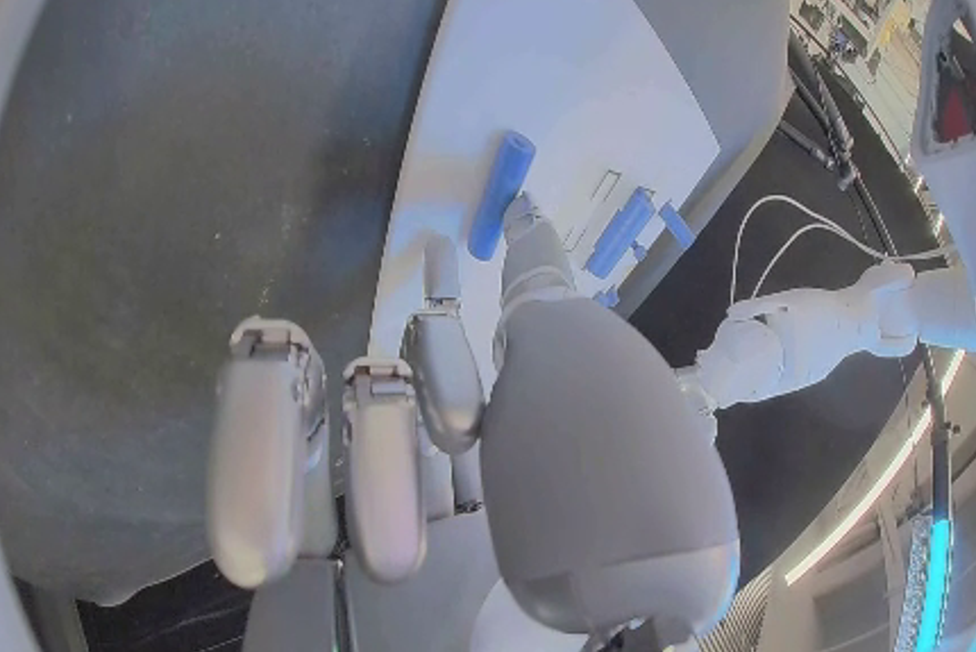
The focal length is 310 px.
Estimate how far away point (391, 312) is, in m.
0.157
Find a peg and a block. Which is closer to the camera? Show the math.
Peg: pixel (505, 194), depth ≈ 12.7 cm
Block: pixel (620, 230), depth ≈ 20.5 cm
Compare the depths: 12.7 < 20.5
Closer to the camera: peg
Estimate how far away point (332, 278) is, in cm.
11.9
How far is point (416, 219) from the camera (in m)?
0.124
